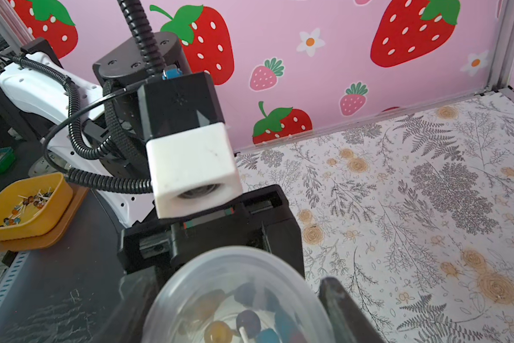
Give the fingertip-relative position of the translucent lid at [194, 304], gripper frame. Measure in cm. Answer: left 1.4, down 0.1 and back 0.1
